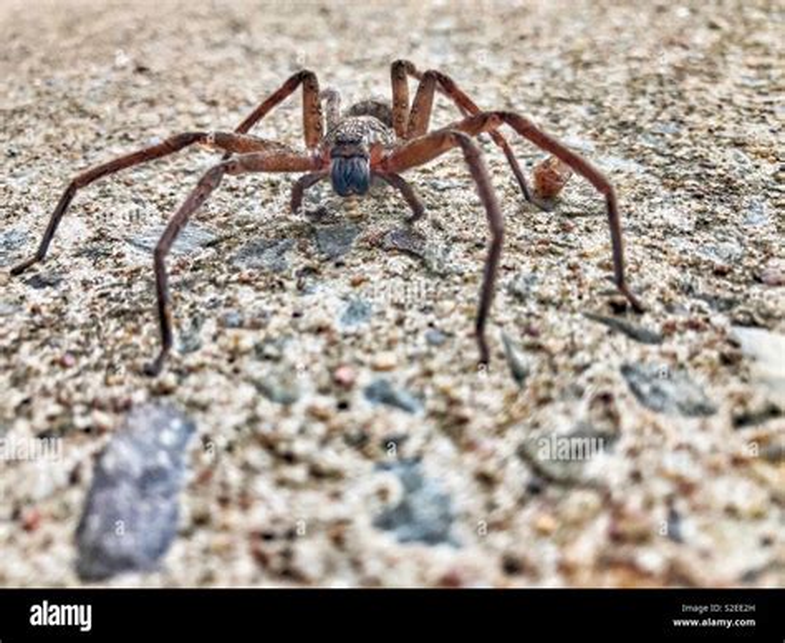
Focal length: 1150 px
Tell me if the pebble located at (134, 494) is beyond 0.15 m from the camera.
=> Nope.
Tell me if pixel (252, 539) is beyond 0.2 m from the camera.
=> Nope.
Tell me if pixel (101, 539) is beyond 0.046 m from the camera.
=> Yep.
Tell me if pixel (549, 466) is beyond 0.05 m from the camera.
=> Yep.
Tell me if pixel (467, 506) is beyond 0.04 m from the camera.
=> Yep.
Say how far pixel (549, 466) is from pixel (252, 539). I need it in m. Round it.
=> 0.03 m.
